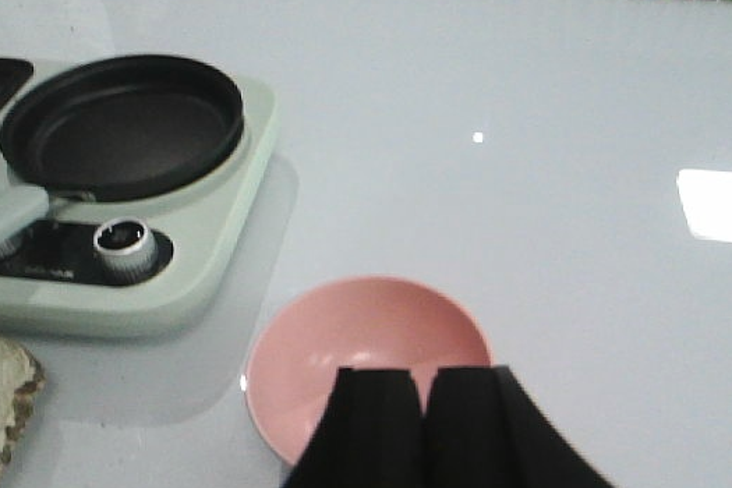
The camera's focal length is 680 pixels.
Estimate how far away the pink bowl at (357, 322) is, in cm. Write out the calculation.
Actual size ≈ 13.2 cm
Opposite edges: (247, 401), (462, 308)
Size in pixels = √((462 − 247)² + (401 − 308)²) = 234 px
Depth = focal length × actual size ÷ size in pixels = 680 × 13.2 ÷ 234 = 38.4 cm
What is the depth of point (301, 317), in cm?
40.6
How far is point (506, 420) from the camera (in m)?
0.10
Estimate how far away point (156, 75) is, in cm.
55.2
